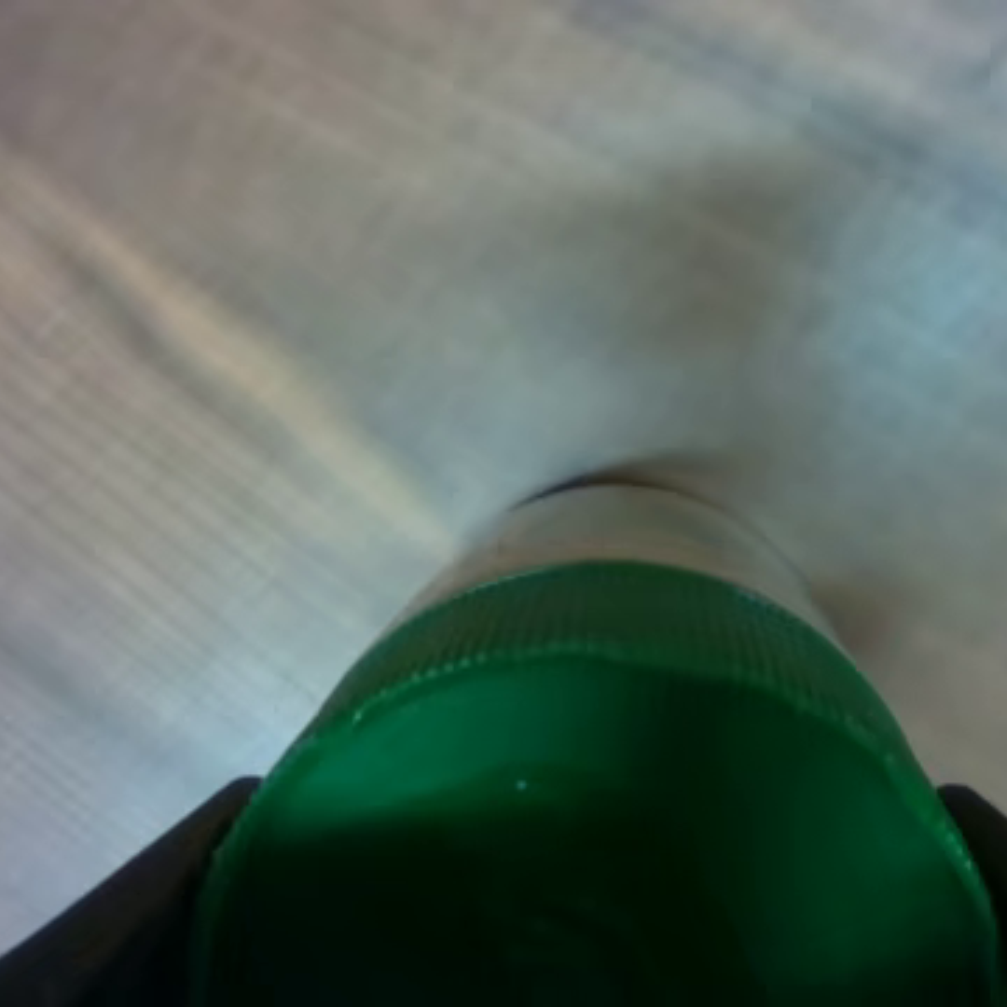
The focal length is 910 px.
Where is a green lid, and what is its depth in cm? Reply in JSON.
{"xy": [597, 809], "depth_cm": 6.6}
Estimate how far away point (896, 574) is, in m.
0.15
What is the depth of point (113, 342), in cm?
15.5
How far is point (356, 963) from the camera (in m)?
0.07
